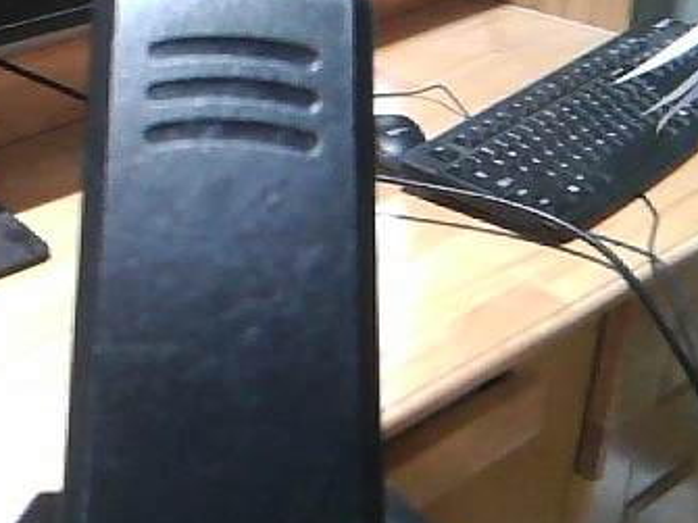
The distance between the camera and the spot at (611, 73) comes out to 1027 mm.
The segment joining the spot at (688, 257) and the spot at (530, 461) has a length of 210 mm.
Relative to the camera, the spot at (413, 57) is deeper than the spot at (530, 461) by 273 mm.
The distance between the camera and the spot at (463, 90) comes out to 1084 mm.
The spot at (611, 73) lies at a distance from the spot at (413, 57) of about 227 mm.
